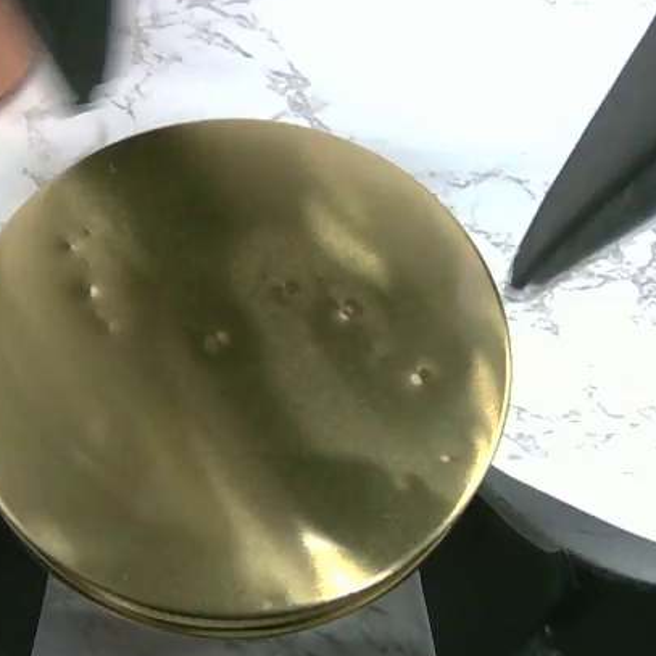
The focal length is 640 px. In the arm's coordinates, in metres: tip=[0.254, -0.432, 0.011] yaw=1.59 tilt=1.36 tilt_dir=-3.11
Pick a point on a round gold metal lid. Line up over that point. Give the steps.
Round gold metal lid: at (231, 361)
Spot straight below the gripper: (236, 442)
Error right in the picture ~ 0.003 m
Error up in the picture ~ -0.011 m (measured in the arm's xy plane; from this camera angle, the point appears above the landing spot)
Picture right, in the arm's axes = (cos(yaw), sin(yaw)) = (cos(1.59), sin(1.59)) = (-0.019, 1.000)
Picture up, in the arm's axes = (-sin(yaw), cos(yaw)) = (-1.000, -0.019)
Move = error right * picture right + error up * picture up = 0.003 * (-0.019, 1.000) + (-0.011) * (-1.000, -0.019) = (0.011, 0.003) m
Target = tip + move = (0.254, -0.432) + (0.011, 0.003) = (0.265, -0.429) m
Length of the move = sqrt(0.011**2 + 0.003**2) = 0.011 m
Lined up before the move (within 0.02 m)? 0.011 < 0.02, so yes
